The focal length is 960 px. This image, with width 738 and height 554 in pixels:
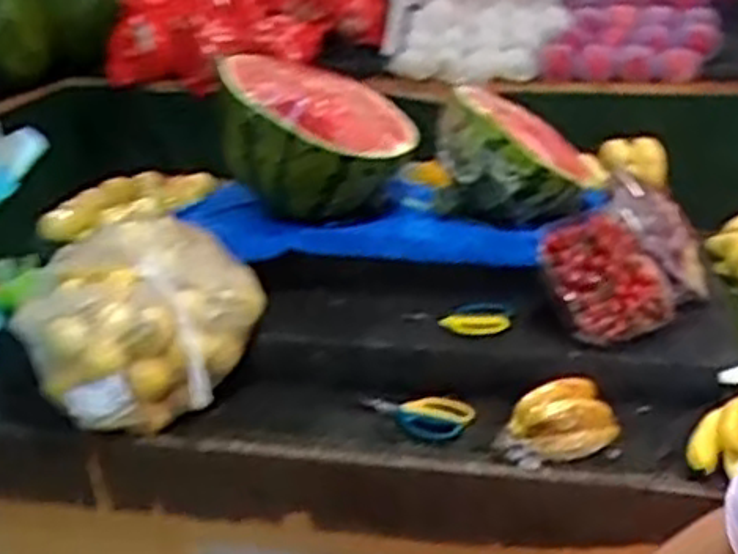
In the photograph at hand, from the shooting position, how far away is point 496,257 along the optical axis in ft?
4.04

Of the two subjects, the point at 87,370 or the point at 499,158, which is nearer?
the point at 87,370

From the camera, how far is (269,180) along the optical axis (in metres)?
1.27

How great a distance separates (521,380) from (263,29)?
1.59 meters

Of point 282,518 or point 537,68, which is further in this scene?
point 537,68

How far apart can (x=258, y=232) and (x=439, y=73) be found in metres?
1.30

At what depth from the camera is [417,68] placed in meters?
2.48

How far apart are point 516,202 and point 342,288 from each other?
0.26 m

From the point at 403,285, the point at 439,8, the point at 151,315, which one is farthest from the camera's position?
the point at 439,8

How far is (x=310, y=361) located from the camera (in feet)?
3.98

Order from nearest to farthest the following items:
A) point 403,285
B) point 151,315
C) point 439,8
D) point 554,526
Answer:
point 554,526 → point 151,315 → point 403,285 → point 439,8

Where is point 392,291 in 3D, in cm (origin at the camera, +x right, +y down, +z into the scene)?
(3.1, 2.0, 125.4)

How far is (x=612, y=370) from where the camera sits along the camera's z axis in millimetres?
1083

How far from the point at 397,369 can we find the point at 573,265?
0.25 m

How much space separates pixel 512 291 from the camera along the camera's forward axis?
1.20m

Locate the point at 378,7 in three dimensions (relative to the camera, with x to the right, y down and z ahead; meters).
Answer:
(0.026, -0.736, 2.614)

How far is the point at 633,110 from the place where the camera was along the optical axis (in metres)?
2.20

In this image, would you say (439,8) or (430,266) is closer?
(430,266)

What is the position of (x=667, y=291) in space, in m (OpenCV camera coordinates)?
(0.361, 0.018, 1.160)

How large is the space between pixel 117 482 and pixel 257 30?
1.62m

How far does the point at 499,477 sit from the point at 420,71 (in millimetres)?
1652

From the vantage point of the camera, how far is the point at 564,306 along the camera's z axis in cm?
111.6

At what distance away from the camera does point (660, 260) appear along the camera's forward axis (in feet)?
3.85
